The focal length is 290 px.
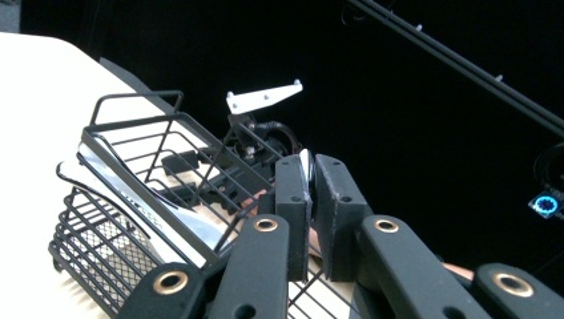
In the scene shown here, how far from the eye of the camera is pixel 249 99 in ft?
0.954

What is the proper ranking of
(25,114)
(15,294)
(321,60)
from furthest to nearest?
1. (321,60)
2. (25,114)
3. (15,294)

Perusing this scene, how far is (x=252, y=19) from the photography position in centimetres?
120.4

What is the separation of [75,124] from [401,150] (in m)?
1.093

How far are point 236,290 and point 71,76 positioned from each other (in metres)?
0.484

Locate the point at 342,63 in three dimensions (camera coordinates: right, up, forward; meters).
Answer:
(0.237, 0.380, 1.131)

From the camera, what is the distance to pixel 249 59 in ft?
4.153

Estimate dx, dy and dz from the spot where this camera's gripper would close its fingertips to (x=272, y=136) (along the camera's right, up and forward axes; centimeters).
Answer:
(-2.0, 3.2, 19.2)

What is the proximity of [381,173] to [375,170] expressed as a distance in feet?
0.080

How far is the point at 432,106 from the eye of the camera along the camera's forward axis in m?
1.065

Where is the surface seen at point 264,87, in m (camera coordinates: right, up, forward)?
(-0.080, 0.323, 1.282)

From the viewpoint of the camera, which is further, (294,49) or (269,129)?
(294,49)

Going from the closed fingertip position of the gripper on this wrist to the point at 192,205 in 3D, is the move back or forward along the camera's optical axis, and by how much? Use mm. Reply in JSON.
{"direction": "forward", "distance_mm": 155}

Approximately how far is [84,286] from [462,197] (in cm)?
127.3

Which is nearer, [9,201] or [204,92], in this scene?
[9,201]

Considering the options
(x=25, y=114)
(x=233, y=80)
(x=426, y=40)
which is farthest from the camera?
(x=233, y=80)

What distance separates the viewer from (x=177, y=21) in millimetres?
1323

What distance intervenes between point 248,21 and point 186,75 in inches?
15.96

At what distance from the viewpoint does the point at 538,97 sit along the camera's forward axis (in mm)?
948

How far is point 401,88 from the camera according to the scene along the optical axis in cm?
108.2

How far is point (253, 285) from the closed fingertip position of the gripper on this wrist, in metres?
0.063

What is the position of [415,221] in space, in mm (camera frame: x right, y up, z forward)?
(571, -263, 1229)

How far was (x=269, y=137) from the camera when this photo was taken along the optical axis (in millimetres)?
302

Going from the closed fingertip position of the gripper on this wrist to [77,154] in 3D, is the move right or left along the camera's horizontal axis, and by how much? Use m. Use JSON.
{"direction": "left", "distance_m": 0.120}

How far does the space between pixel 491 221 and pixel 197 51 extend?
1.447 m

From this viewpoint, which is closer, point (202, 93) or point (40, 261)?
point (40, 261)

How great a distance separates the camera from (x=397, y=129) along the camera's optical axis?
1.137 meters
